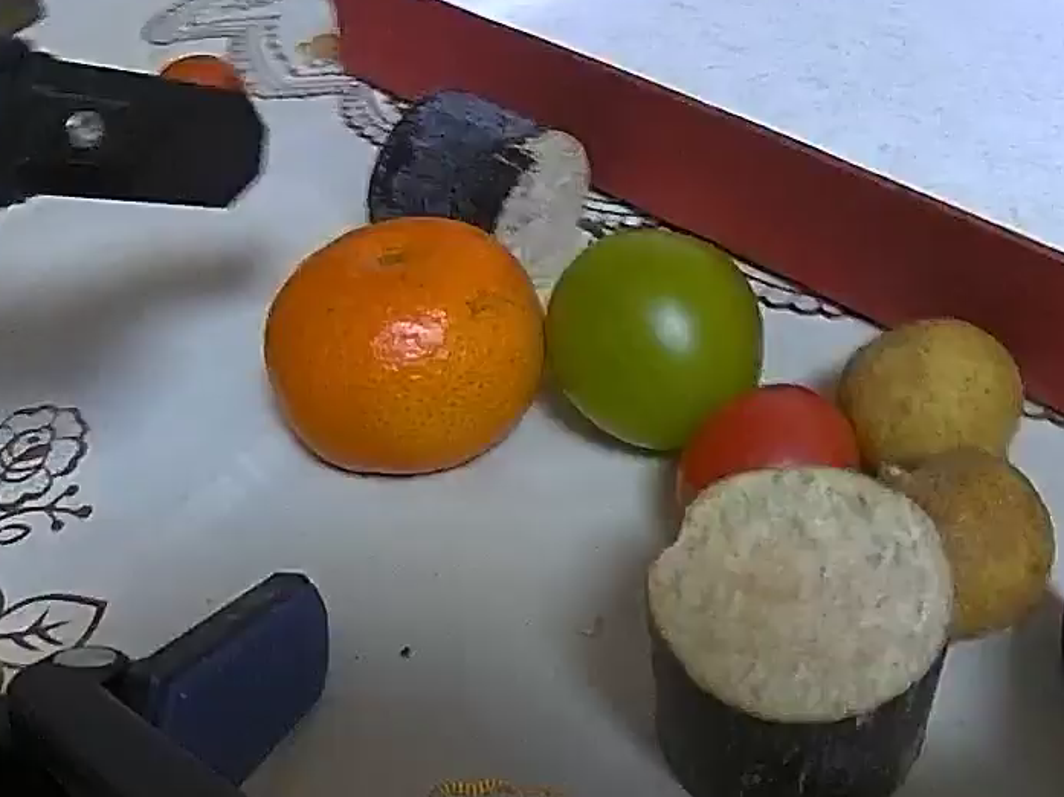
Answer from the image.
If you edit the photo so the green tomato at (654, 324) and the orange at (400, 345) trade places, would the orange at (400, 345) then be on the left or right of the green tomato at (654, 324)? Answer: Right.
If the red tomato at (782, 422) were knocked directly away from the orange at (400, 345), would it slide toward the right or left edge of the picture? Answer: Right.
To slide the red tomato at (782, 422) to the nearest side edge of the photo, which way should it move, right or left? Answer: Right.
